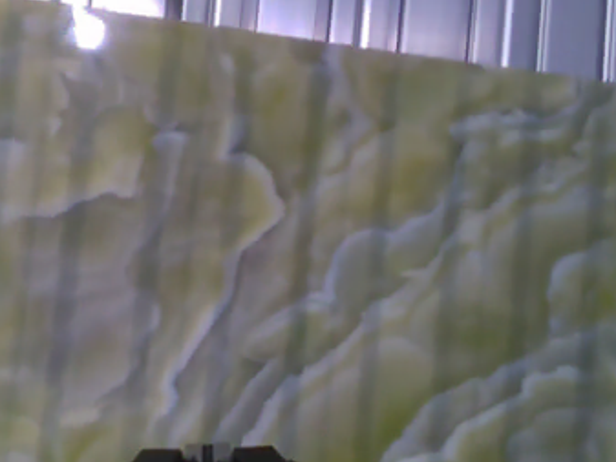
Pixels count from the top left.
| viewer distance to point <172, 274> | 16.4 inches. |
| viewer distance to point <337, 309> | 17.2 inches. |
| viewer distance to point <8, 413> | 15.6 inches. |
